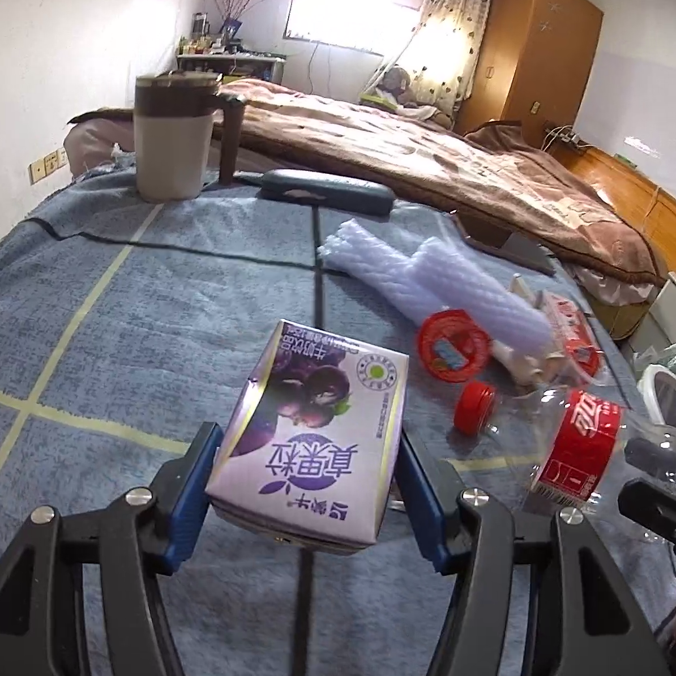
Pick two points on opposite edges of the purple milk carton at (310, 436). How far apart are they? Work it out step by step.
Physical size ≈ 5.1 cm
Edges: (233, 413), (395, 462)
Size in pixels = √((395 − 233)² + (462 − 413)²) = 169 px
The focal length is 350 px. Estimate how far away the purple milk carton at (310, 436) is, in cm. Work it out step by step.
Distance from the camera = focal length × physical size / size in pixels = 350 × 5.1 / 169 = 10.6 cm
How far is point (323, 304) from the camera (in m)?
0.242
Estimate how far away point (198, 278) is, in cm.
23.7
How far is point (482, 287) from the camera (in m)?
0.192
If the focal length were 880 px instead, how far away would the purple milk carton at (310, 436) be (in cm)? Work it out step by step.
Distance from the camera = focal length × physical size / size in pixels = 880 × 5.1 / 169 = 26.6 cm
